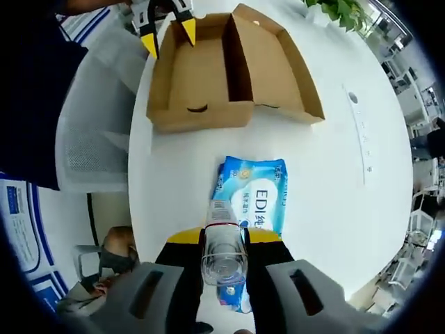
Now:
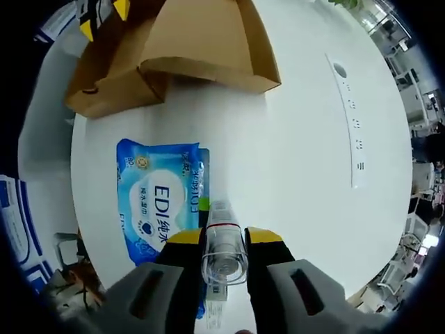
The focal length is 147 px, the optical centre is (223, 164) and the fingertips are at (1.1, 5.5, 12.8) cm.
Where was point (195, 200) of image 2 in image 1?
[285, 198]
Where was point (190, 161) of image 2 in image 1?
[282, 171]
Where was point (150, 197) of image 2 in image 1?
[252, 199]
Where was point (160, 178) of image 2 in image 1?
[261, 184]
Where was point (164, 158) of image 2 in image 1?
[264, 170]
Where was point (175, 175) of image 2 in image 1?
[271, 181]
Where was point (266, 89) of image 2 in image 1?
[314, 122]
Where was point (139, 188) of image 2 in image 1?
[242, 193]
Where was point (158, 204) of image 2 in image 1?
[258, 203]
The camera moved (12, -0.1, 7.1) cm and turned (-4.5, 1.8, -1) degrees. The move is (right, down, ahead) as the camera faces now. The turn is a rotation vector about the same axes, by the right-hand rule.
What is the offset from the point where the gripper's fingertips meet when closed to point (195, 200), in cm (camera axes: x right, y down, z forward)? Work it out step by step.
Same point in image 1: (285, 198)
Lens distortion: too large to triangulate
Depth by eye: about 15.0 cm
Right of the camera: about -3.0 cm
Down from the camera: about 3.8 cm
Offset = (right, down, depth) - fingertips = (-3.0, 3.8, 15.0) - (1.1, 5.5, 12.8) = (-4.1, -1.7, 2.2) cm
Would the fingertips close on that exact spot? no
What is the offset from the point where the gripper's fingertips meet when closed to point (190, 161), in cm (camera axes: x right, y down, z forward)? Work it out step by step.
Same point in image 1: (282, 171)
Lens distortion: small
With the camera's turn undone = (282, 171) rotated by (4.5, -1.8, 1) degrees = (277, 160)
Disparity in x = 277 - 190 = 87 px
Pixels from centre = 277 - 223 = 54 px
Depth = (focal length * move right - pixels from centre * move ahead) / disparity = (147 * 12 - 54 * 7.1) / 87 = (1764 - 383.4) / 87 = 1380.6 / 87 = 15.9 cm
Right of the camera = (x - centre x) * depth / focal length = (190 - 223) * 15.9 / 147 = -3.6 cm
Down from the camera = (y - centre y) * depth / focal length = (161 - 164) * 15.9 / 147 = -0.3 cm
Offset = (right, down, depth) - fingertips = (-3.6, -0.3, 15.9) - (1.1, 5.5, 12.8) = (-4.7, -5.8, 3.1) cm
Would the fingertips close on that exact spot? no
